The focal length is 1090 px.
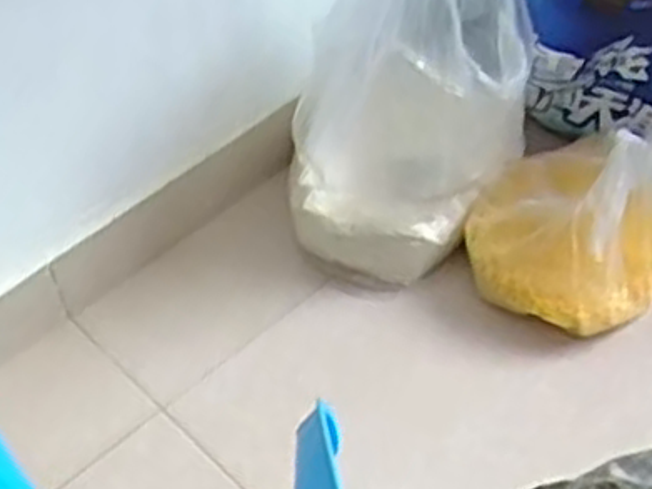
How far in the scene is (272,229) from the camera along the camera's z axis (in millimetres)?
1251

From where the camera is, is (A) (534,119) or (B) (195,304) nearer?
(B) (195,304)

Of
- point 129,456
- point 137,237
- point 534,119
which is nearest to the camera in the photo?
point 129,456

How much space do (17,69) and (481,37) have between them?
1.735ft

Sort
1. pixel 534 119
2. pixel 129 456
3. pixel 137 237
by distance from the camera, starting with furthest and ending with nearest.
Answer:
pixel 534 119 → pixel 137 237 → pixel 129 456

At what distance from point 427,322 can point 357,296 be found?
82mm

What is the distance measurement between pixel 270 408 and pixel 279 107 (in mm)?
350

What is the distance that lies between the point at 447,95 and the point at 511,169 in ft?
0.55

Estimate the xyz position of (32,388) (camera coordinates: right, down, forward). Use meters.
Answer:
(-0.333, 0.163, 1.224)

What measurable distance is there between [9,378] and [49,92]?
0.33 m

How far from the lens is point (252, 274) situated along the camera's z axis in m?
1.25

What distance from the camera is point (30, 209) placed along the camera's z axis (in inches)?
48.23

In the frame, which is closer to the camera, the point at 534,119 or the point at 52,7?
the point at 52,7

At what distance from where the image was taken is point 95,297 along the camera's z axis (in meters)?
1.20

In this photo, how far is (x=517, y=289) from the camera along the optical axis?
1.18 metres

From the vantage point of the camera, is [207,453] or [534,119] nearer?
[207,453]

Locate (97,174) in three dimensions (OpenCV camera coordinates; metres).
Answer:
(-0.259, -0.079, 1.231)

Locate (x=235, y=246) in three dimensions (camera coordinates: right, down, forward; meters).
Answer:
(-0.103, 0.002, 1.242)

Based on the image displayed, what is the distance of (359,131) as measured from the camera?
3.719ft

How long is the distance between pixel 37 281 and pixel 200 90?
0.911 ft

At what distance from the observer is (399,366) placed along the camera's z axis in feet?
3.81

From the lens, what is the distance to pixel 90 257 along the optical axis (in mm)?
1192

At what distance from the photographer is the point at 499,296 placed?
3.899 feet
